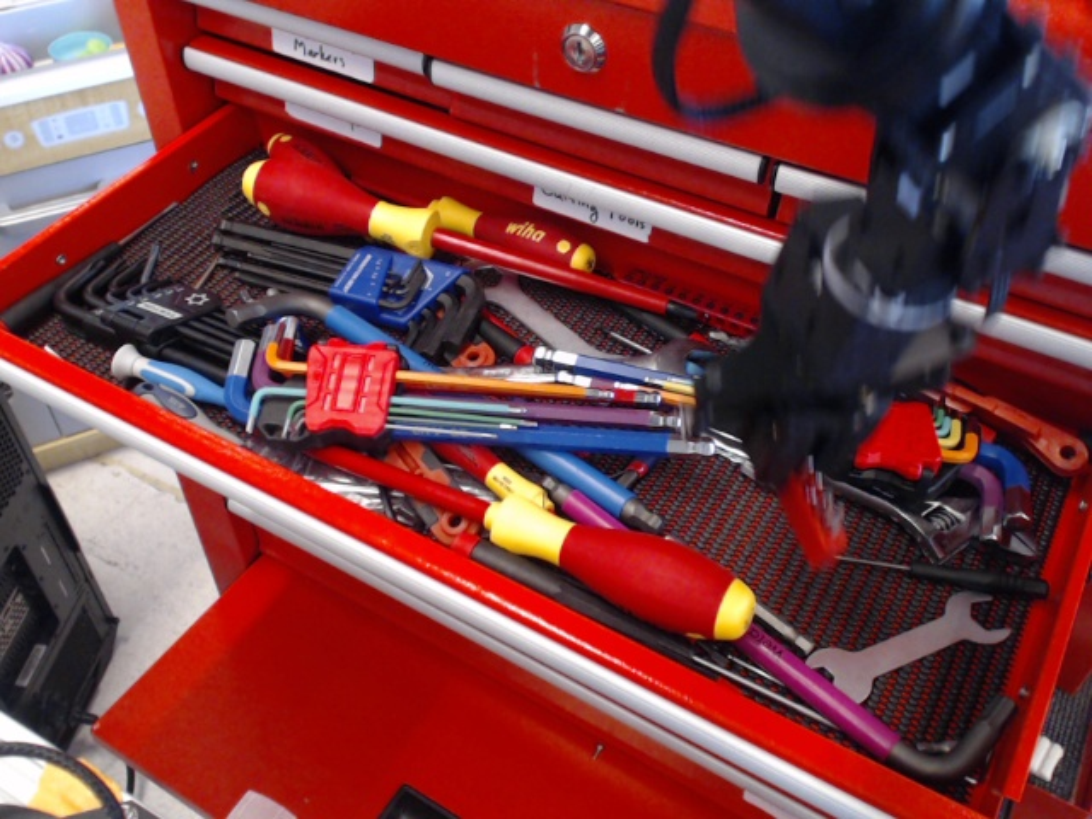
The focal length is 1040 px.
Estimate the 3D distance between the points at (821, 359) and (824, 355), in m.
0.003
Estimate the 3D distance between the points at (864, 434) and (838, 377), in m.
0.04
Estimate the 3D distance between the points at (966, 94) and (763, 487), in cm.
18.4
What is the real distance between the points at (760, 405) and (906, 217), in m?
0.09
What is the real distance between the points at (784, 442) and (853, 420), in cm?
2.9
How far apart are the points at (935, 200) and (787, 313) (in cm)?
7.6
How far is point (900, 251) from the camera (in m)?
0.28
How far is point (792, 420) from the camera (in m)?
0.34
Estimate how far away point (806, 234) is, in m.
0.32
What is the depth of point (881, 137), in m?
0.28
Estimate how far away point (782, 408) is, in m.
0.34
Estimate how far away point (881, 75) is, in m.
0.19
